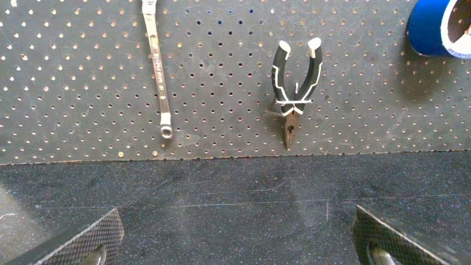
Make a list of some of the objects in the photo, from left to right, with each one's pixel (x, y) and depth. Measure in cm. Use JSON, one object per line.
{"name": "gray pegboard", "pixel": [77, 82], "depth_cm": 31.7}
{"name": "silver wrench", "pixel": [168, 129], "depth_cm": 32.9}
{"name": "black pliers", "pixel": [292, 104], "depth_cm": 31.0}
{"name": "blue tape roll", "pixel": [428, 20], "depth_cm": 27.4}

